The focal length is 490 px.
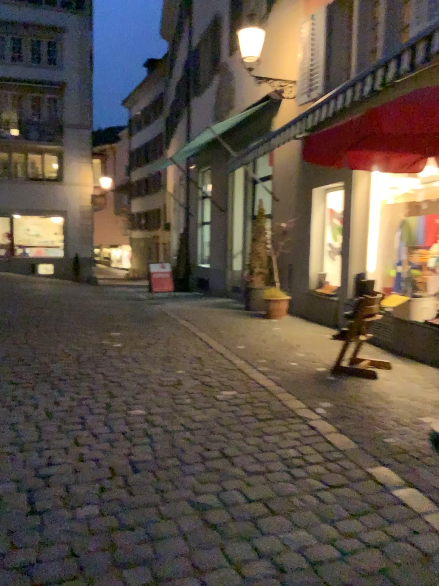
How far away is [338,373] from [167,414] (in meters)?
1.85

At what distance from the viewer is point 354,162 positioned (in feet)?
12.3

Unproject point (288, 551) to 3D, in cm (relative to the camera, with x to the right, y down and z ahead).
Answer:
(29, 111, 206)

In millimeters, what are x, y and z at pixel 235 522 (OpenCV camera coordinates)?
(78, 1082, 2250)

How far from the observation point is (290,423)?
350 cm

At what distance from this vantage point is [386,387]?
167 inches

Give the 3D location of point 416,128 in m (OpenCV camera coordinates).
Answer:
(0.93, -0.75, 2.31)

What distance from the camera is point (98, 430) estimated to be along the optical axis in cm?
328

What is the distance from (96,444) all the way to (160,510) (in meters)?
0.88

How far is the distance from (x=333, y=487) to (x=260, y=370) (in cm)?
228

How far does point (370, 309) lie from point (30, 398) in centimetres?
314

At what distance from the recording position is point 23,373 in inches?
178

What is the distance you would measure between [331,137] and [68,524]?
2469 millimetres

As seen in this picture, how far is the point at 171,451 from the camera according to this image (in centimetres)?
300

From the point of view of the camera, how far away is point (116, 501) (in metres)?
2.40

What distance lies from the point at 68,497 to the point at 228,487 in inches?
31.9

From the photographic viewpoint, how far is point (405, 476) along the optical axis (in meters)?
2.71

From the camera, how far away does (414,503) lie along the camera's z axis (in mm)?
2438

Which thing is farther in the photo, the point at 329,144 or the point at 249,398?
the point at 249,398
